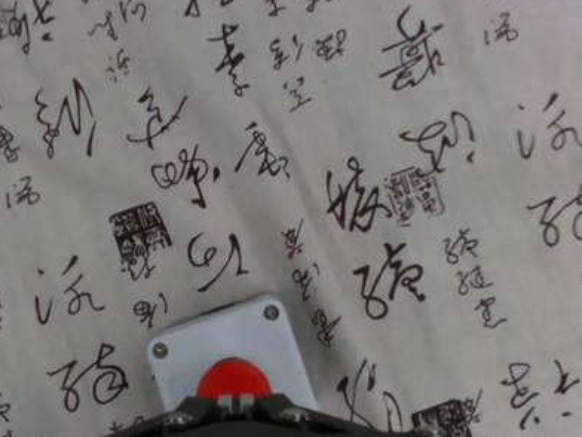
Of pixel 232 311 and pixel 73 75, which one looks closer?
pixel 232 311

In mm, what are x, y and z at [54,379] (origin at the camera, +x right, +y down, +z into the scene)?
(-141, 96, 388)

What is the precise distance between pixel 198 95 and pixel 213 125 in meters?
0.020

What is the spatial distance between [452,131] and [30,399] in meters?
0.295

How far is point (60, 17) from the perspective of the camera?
0.394m

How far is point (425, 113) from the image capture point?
1.319 ft

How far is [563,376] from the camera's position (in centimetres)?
40.0

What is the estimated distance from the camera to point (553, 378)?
400 millimetres

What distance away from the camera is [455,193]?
1.316 ft

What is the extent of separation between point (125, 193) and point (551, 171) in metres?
0.249

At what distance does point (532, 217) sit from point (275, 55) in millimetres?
177

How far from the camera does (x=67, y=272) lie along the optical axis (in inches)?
15.39

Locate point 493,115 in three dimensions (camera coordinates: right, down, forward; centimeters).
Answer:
(11.8, -6.0, 40.4)

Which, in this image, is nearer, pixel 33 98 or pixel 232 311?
pixel 232 311

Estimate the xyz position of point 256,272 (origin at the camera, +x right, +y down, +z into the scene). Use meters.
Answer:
(-0.021, 0.032, 0.396)

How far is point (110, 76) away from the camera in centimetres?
39.5

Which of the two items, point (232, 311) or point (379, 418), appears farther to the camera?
point (379, 418)

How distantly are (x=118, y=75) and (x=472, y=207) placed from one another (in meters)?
0.223

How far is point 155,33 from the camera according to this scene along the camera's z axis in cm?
39.7

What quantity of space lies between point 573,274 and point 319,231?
0.486 feet

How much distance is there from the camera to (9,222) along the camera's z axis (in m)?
0.390
